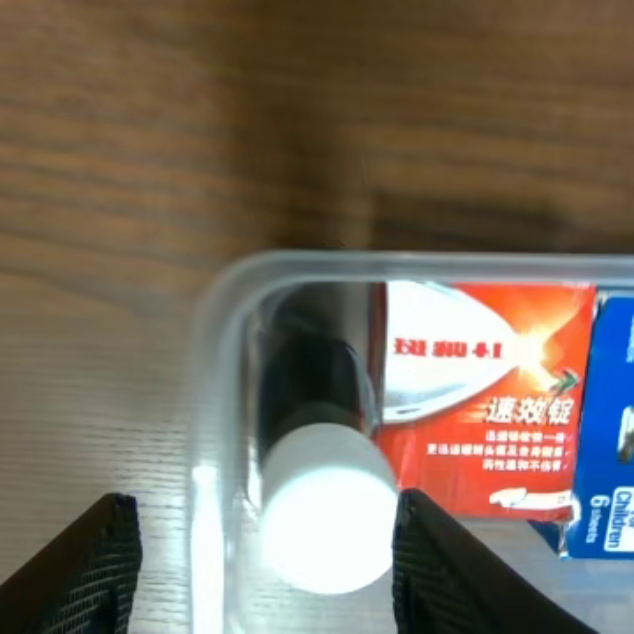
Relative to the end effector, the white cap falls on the right.
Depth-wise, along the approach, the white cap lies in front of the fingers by 1.9 cm.
